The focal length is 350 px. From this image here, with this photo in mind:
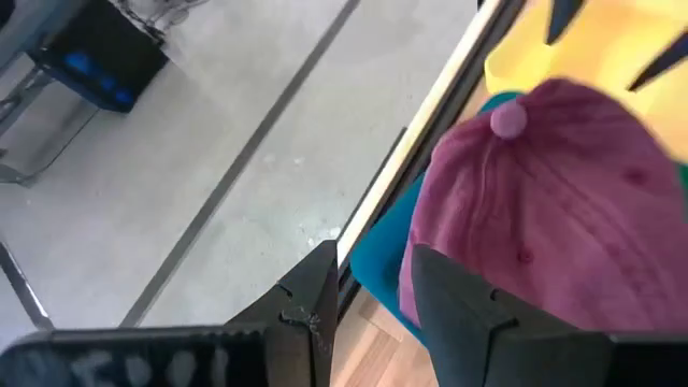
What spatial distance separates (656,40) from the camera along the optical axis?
30.0 centimetres

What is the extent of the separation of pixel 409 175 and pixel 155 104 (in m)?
2.140

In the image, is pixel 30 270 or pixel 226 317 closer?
pixel 226 317

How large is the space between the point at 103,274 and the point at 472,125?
1.878m

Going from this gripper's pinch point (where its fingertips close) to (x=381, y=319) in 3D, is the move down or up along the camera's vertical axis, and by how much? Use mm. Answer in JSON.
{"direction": "down", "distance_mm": 81}

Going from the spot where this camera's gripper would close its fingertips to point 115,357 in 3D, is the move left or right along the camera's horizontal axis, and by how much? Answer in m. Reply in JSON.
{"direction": "left", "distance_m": 0.034}

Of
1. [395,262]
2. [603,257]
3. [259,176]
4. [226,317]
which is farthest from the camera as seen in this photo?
[259,176]

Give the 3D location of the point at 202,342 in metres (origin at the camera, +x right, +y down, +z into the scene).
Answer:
(-0.015, 0.015, 0.036)

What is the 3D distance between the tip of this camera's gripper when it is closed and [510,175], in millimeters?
99

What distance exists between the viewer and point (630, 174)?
162 mm

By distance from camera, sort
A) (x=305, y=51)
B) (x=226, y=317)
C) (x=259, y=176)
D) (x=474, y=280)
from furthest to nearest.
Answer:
(x=305, y=51)
(x=259, y=176)
(x=226, y=317)
(x=474, y=280)

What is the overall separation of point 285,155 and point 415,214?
53.29 inches

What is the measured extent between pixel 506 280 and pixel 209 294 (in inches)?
53.38

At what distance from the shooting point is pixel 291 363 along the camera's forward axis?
5.0cm

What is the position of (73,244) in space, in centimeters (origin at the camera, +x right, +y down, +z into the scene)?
(-139.1, 24.2, 175.2)

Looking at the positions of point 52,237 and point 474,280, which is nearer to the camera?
point 474,280

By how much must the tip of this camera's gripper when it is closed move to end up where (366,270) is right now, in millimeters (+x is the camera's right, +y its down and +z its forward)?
(3, 30, 126)

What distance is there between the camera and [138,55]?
6.714 ft

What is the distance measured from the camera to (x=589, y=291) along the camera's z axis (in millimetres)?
153

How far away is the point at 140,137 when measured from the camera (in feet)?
6.354

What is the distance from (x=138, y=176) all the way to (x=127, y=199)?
0.128 metres

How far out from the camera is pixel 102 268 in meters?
1.603

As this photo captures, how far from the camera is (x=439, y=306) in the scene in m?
0.084

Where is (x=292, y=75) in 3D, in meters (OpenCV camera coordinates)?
(-0.264, -0.592, 1.695)

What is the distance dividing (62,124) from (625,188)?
292.0 cm

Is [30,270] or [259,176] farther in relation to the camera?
[30,270]

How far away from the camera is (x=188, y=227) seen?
151.9 centimetres
